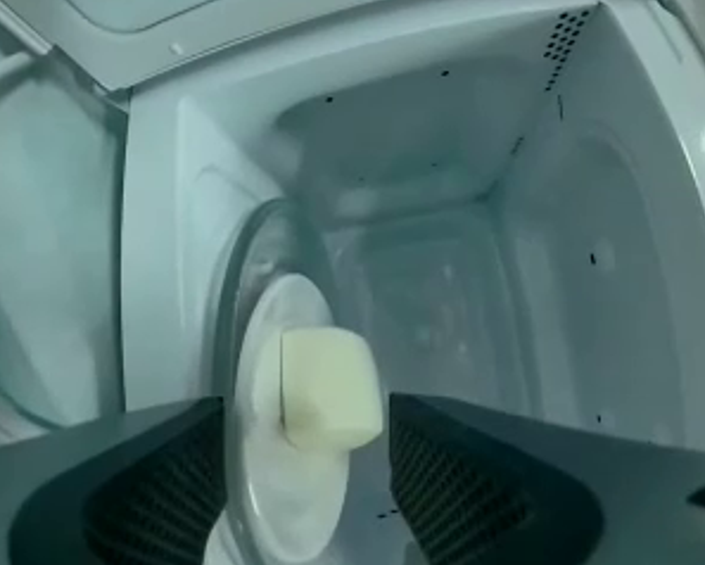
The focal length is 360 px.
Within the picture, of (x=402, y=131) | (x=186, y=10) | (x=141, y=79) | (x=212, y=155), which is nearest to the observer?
(x=186, y=10)

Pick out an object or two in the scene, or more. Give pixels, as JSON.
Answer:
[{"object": "white plate", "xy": [269, 499]}]

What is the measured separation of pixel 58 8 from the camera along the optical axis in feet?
0.26

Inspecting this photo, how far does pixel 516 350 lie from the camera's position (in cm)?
34.0

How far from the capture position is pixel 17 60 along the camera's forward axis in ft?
0.28

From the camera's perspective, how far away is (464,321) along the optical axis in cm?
36.0

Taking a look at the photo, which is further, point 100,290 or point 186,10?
point 100,290

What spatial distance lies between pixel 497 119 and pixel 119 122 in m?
0.21

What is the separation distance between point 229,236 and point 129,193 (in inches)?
1.88

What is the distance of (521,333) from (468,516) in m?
0.29

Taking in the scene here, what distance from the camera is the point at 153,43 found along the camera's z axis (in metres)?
0.10

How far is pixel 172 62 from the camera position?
0.12 m

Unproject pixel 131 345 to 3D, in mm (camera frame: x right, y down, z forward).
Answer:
(-83, 26, 123)

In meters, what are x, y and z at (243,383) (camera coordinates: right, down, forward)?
(-0.041, 0.039, 0.133)

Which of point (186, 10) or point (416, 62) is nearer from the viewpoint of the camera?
point (186, 10)

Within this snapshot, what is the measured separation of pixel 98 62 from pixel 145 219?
6.9 cm

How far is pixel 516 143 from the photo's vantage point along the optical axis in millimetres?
226

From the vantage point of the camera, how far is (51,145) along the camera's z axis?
10.6 centimetres
